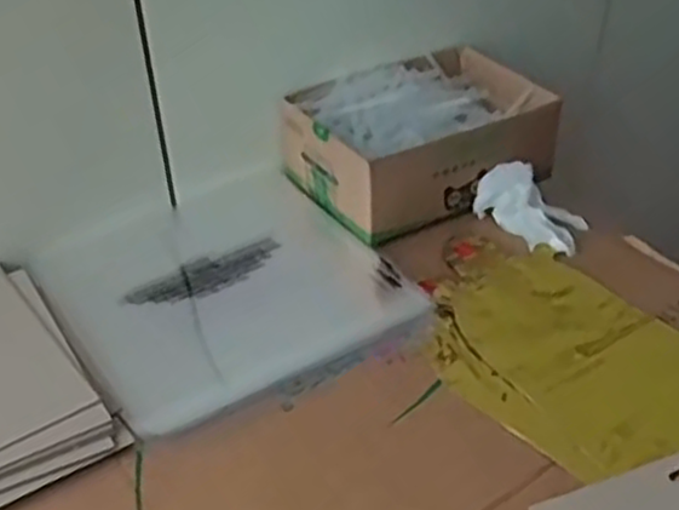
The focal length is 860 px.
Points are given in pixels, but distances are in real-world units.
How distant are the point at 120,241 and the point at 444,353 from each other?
0.354m

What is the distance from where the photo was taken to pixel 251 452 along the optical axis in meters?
0.488

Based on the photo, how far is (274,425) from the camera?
1.654ft

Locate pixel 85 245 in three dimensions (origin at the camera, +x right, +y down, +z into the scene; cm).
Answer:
(-22.2, -0.7, 76.5)

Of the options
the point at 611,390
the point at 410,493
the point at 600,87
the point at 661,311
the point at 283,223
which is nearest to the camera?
the point at 410,493

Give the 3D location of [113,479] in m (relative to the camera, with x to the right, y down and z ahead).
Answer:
(-0.127, 0.126, 0.479)

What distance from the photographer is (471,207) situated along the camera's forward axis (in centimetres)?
65.9

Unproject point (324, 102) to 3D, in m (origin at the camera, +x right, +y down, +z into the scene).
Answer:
(-0.010, -0.116, 0.668)

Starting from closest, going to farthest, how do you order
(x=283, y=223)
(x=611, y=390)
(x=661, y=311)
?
1. (x=611, y=390)
2. (x=661, y=311)
3. (x=283, y=223)

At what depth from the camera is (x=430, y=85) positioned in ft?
2.247

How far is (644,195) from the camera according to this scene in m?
1.349

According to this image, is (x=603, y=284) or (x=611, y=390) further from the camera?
(x=603, y=284)

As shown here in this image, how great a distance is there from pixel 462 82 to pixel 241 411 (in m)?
0.357

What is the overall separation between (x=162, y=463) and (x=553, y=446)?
8.83 inches

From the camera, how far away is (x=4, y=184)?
755 mm

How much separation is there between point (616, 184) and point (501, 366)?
0.913 meters

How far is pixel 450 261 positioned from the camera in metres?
0.623

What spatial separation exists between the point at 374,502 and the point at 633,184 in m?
1.019

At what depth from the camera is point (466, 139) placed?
636mm

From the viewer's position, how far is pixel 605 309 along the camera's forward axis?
0.575 m

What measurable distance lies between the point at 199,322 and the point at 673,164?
83.8 centimetres

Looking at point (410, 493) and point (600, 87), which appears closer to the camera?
point (410, 493)
